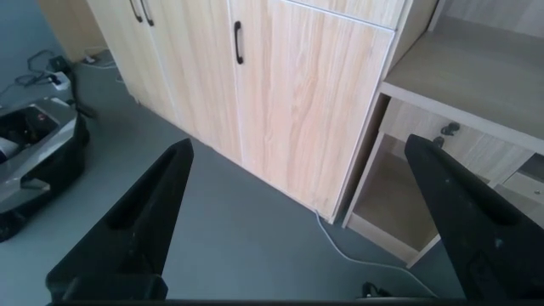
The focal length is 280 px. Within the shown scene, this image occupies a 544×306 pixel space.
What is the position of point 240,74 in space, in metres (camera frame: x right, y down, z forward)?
(-0.091, -0.241, 0.789)

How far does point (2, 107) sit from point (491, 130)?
6.056 ft

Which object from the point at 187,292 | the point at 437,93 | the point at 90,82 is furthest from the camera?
the point at 90,82

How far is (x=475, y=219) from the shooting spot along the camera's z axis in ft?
0.28

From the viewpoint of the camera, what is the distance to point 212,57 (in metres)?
0.81

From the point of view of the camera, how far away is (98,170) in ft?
3.67

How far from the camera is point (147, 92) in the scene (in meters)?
1.18

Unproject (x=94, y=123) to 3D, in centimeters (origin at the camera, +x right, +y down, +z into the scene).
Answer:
(-82.6, -16.3, 127.9)

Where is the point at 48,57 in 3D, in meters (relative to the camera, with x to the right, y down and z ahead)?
(-1.236, -0.563, 1.514)

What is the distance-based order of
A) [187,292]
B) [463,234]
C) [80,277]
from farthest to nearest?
[187,292]
[463,234]
[80,277]

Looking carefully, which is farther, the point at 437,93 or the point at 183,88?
the point at 183,88

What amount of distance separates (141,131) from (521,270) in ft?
4.46

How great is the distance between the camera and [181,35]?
82.8cm

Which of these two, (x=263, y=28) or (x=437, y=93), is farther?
(x=263, y=28)

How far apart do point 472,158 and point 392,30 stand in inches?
12.55

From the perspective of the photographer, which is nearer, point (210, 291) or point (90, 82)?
point (210, 291)

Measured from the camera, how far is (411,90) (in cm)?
55.9

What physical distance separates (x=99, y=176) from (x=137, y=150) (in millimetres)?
178

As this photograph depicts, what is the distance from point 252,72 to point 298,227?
0.57 m

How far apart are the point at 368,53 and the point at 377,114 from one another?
0.16 meters

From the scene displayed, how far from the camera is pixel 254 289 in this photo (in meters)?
0.89

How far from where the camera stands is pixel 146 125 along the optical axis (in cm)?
127.5

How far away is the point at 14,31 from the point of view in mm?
1687
